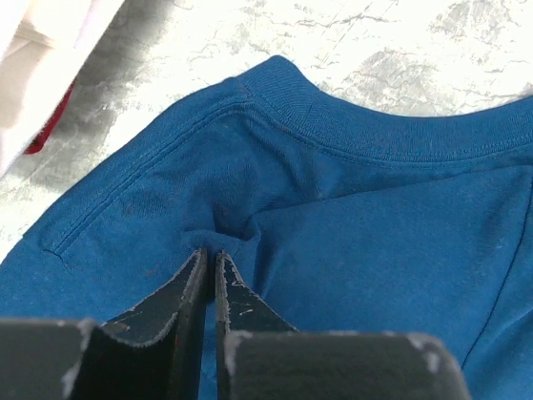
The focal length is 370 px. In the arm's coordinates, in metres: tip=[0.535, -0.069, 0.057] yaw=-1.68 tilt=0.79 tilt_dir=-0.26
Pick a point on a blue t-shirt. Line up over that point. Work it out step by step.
Blue t-shirt: pixel (366, 221)
Spot straight below the gripper: (207, 250)
Gap right in the picture: about 0.080 m
Gap up in the picture: about 0.012 m
Picture right, in the arm's axes = (cos(yaw), sin(yaw)) = (cos(-1.68), sin(-1.68)) = (-0.109, -0.994)
Picture up, in the arm's axes = (-sin(yaw), cos(yaw)) = (0.994, -0.109)
Move = gap right * picture right + gap up * picture up = 0.080 * (-0.109, -0.994) + 0.012 * (0.994, -0.109) = (0.003, -0.081) m
Target = tip + move = (0.535, -0.069) + (0.003, -0.081) = (0.538, -0.150) m
Length of the move = sqrt(0.003^2 + (-0.081)^2) = 0.081 m
Lined up already (within 0.02 m)? 0.081 >= 0.02, so no
